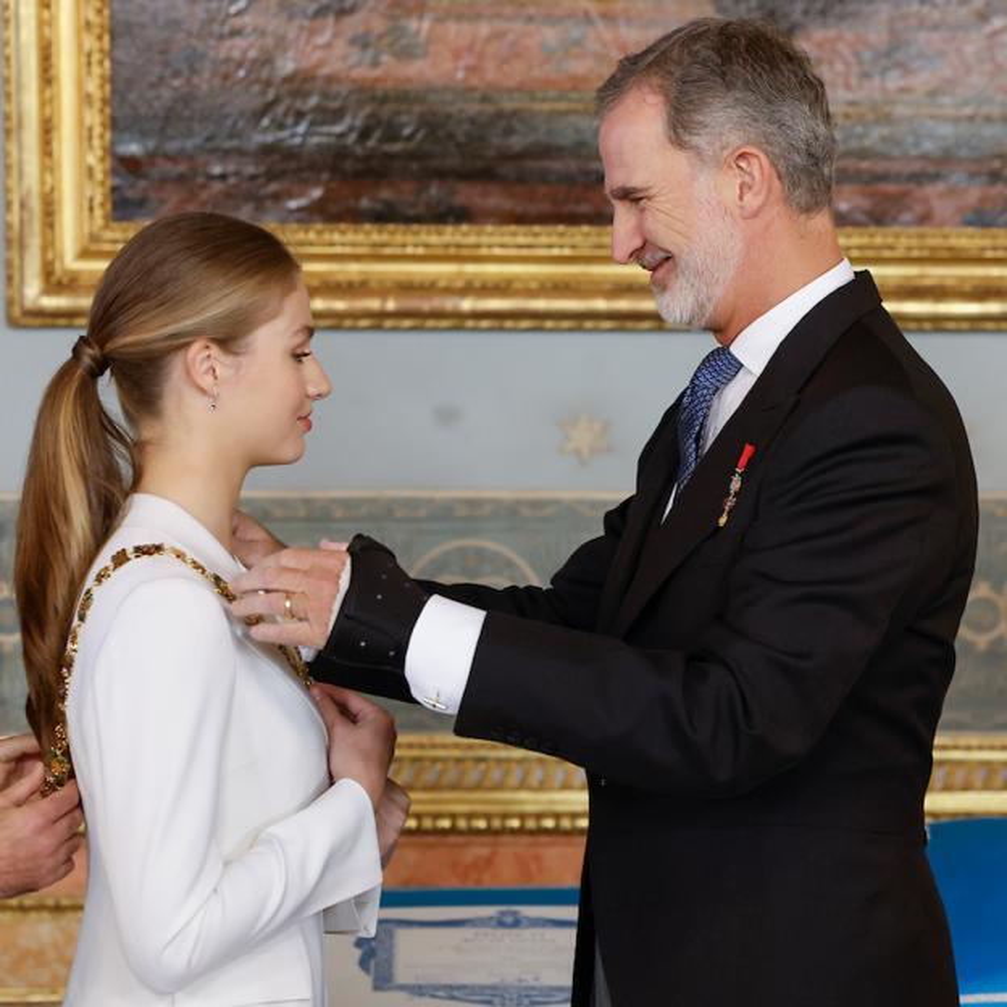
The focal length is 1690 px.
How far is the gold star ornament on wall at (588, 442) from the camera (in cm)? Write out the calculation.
Opposite edges: (560, 442), (611, 442)
Real span: about 12.5 cm
Span in pixels = 611 - 560 = 51 px
Distance = focal length * real span / span in pixels = 1690 * 12.5 / 51 = 414.2 cm
